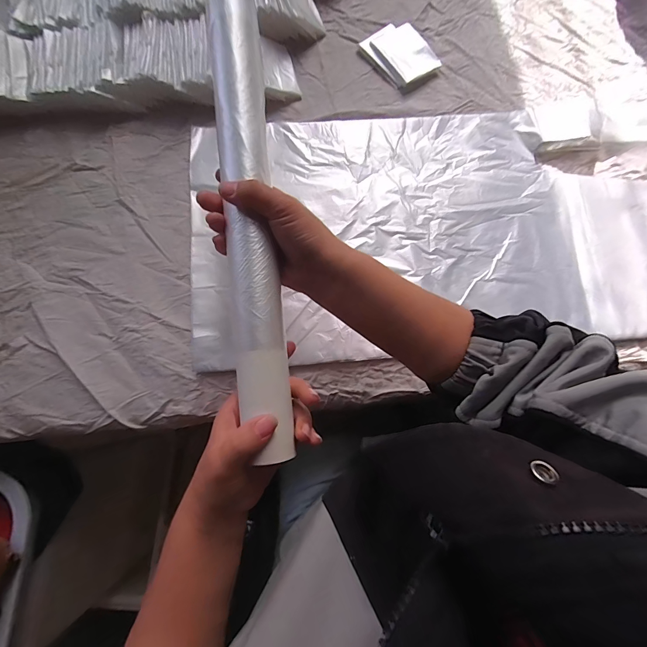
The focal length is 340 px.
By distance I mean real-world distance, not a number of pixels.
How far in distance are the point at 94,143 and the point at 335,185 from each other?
30.7 cm

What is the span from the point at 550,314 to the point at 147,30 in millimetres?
593

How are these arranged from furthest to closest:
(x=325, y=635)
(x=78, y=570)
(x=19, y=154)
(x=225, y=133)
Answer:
(x=78, y=570)
(x=19, y=154)
(x=225, y=133)
(x=325, y=635)

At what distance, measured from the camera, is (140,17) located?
413 mm

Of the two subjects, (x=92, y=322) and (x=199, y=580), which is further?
(x=92, y=322)

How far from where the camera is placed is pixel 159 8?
0.414 meters

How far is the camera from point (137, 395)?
1.212ft

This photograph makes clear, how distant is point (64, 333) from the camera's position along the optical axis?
373 mm

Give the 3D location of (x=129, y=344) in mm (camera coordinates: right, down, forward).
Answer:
(-214, 24, 374)

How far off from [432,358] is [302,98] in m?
0.394

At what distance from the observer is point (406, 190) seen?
1.388ft

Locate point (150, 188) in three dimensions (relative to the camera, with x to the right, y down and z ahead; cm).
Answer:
(-21.2, -16.6, 41.7)

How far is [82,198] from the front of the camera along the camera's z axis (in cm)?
41.0

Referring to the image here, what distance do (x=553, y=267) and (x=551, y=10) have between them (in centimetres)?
41.0

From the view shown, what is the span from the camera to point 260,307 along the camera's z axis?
25.5 cm

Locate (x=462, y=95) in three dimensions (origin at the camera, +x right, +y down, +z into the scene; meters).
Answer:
(0.188, -0.310, 0.460)

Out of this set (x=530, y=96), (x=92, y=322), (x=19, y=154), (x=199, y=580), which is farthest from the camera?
(x=530, y=96)

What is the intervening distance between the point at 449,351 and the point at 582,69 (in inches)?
20.08

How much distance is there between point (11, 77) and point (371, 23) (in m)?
0.470

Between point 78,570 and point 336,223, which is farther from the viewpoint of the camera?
point 78,570

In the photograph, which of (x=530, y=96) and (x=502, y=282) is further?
(x=530, y=96)

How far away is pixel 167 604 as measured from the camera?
23.9cm

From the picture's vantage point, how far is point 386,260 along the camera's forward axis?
40.3cm
